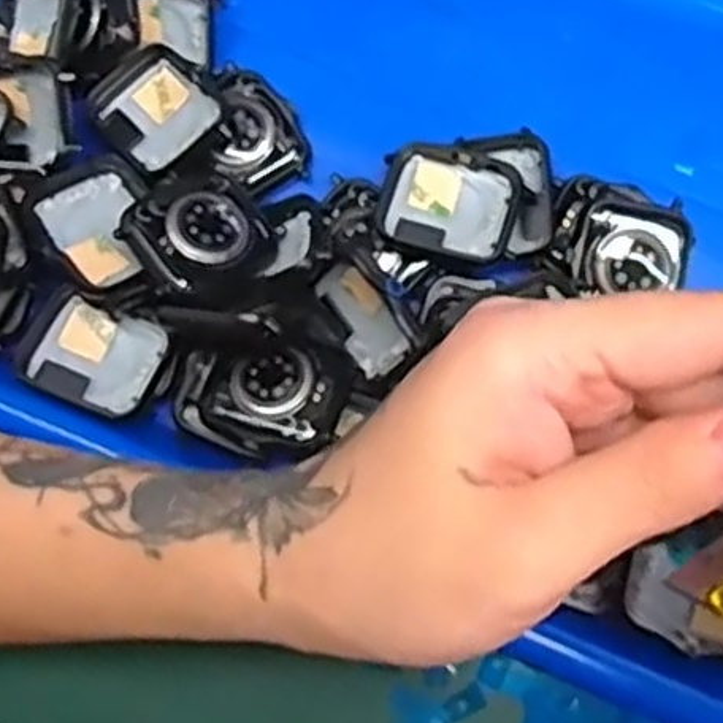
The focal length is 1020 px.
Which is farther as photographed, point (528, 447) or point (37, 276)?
point (37, 276)

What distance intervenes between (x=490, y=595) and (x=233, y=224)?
15.7cm

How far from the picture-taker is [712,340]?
0.664ft

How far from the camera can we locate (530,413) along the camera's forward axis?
20.7 centimetres

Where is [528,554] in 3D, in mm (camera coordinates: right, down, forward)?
(33, 38, 206)

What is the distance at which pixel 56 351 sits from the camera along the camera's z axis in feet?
1.070

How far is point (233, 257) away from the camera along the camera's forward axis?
316 millimetres

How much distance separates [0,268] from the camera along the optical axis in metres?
0.317

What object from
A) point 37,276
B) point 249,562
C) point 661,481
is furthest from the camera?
point 37,276

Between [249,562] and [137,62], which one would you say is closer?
[249,562]

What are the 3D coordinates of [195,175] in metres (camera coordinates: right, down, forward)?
(-0.053, -0.060, 0.326)

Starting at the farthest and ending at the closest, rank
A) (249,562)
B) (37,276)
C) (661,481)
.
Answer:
(37,276) > (249,562) > (661,481)

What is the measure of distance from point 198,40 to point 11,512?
0.178m

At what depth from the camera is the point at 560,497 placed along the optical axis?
8.22 inches

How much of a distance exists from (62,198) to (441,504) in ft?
0.579

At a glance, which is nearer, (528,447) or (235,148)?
(528,447)

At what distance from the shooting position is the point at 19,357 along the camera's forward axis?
0.323 meters

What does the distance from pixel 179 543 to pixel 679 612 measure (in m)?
0.152

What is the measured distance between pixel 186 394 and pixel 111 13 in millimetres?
129

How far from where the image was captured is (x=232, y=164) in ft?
1.104

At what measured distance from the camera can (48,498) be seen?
0.249 metres

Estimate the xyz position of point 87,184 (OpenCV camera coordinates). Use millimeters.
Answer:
(-88, -57, 327)

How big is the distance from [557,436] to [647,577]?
11.3 cm
